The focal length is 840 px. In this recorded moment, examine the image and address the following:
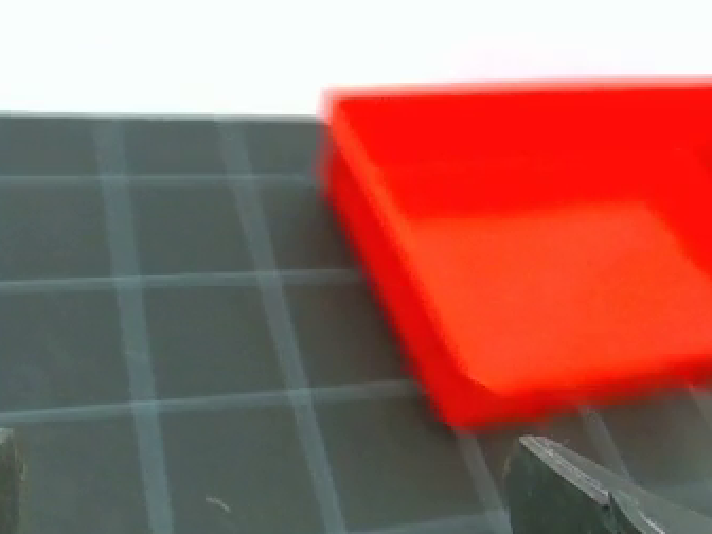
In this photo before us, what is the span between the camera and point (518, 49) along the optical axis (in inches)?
31.99

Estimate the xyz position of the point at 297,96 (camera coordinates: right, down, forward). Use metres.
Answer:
(-0.054, -0.154, 0.777)

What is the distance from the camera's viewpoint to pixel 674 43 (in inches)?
34.01

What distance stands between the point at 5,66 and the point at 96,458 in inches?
14.13

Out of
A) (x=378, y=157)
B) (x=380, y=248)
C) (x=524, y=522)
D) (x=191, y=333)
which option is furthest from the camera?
(x=378, y=157)

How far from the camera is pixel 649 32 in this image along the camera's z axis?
84.6 centimetres

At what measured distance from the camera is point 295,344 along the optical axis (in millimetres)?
577

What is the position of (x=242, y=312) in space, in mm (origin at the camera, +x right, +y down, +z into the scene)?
(-81, 32, 585)

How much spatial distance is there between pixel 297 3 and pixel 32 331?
354 millimetres

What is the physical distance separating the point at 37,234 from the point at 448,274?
0.31 m

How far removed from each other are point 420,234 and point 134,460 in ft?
1.00

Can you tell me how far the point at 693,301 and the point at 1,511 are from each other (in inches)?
26.25

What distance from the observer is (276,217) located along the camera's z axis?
662mm

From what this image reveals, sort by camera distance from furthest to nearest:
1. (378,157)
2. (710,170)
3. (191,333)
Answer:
(710,170), (378,157), (191,333)

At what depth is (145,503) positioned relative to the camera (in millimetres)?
467

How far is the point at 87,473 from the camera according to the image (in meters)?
0.47

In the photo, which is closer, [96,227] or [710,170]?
[96,227]

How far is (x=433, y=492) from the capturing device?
0.52 meters

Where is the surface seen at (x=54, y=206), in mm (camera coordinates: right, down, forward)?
(-225, -45, 612)

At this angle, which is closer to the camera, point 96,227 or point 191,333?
point 191,333

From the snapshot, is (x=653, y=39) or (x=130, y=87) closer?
(x=130, y=87)

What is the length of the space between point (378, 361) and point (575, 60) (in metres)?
0.42

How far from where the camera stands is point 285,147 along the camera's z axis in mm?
723
